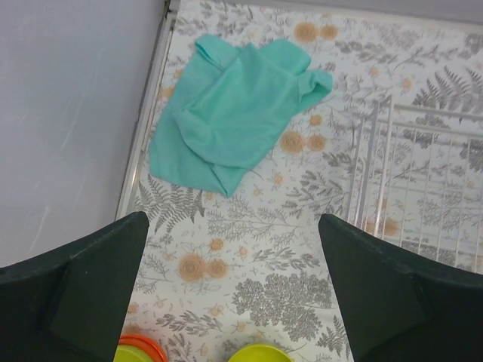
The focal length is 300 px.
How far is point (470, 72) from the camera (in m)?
0.492
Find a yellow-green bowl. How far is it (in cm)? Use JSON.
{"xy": [249, 351], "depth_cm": 41.5}
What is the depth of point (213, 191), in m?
0.494
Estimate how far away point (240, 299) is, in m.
0.470
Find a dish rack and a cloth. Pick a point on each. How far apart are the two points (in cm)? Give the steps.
Dish rack: pixel (416, 192), depth: about 47.3 cm
Cloth: pixel (237, 97), depth: about 48.7 cm
Offset across the image: about 32.9 cm
Depth offset = 48.7 - 47.3 = 1.4 cm
Total distance = sqrt(offset across the image^2 + depth offset^2) = sqrt(32.9^2 + 1.4^2) = 32.9 cm
